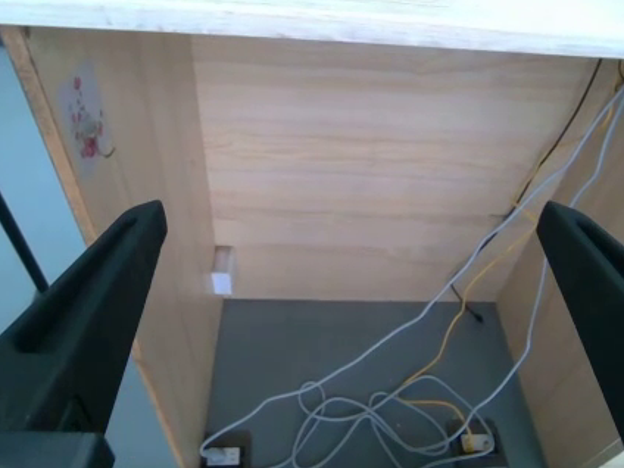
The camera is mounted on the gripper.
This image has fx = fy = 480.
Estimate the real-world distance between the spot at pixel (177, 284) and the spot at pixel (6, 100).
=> Approx. 66.9 inches
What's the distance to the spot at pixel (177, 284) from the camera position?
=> Approx. 30.5 inches
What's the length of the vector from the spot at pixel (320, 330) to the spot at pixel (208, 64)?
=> Approx. 28.5 inches
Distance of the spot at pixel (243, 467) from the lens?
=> Approx. 41.5 inches
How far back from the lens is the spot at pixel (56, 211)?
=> Approx. 63.3 inches
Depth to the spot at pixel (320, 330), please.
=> Approx. 50.5 inches
